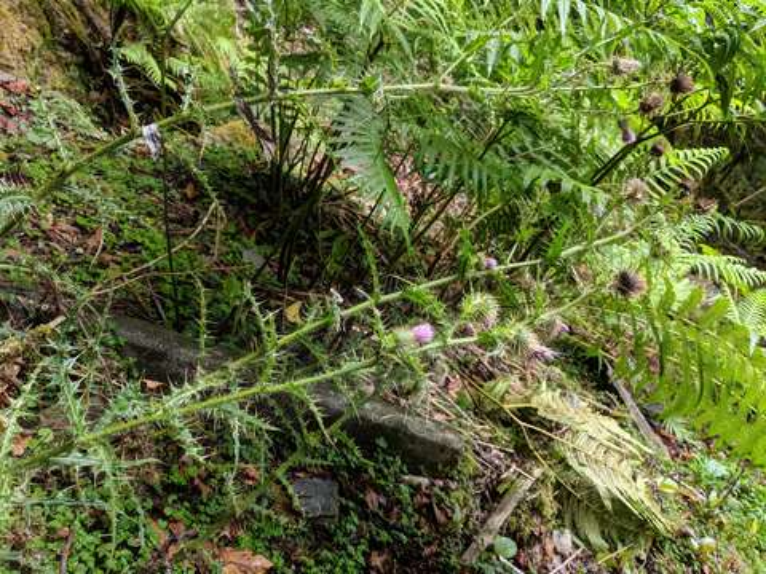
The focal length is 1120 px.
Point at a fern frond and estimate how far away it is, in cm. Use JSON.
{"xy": [602, 455], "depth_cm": 156.8}
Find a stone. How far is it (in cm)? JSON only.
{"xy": [331, 401], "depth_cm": 138.8}
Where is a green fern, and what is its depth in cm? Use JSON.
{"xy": [371, 160], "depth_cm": 123.3}
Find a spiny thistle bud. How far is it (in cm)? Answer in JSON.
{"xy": [532, 346], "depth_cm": 121.1}
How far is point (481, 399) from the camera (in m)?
1.65
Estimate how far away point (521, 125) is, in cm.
141.4
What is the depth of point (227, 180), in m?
1.71
